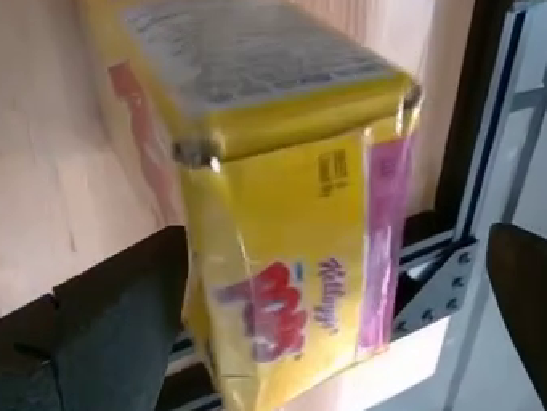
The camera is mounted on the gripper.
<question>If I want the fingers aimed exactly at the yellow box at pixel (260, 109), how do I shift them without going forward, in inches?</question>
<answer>left: 0.6, then up: 1.4</answer>
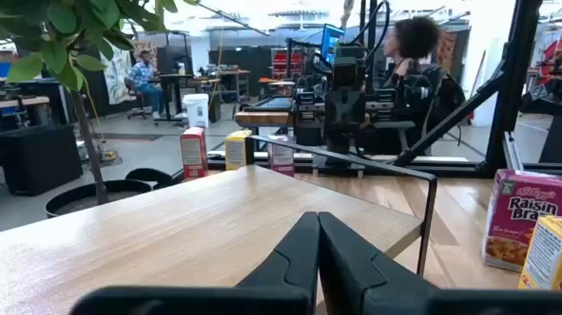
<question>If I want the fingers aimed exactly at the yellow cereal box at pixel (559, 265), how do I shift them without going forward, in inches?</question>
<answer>right: 8.2, then down: 3.9</answer>
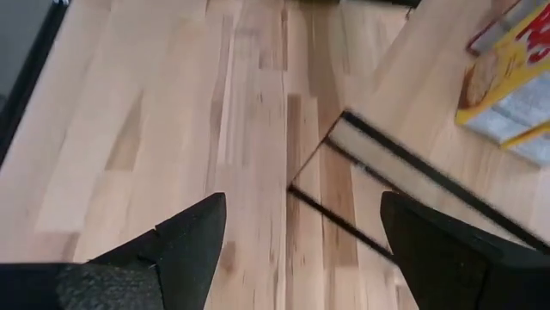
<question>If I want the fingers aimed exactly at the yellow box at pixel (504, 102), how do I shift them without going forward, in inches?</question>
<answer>right: 6.0, then up: 0.8</answer>
